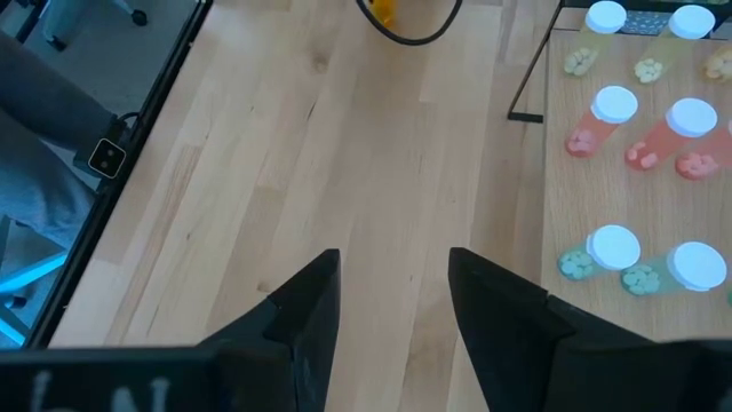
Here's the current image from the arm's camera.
the point at [148, 201] distance to camera:
49.7 cm.
the point at [724, 215] camera range:
27.4 cm.
depth to the point at [304, 137]:
50.7 cm.
the point at [204, 128] camera range:
53.0 cm.
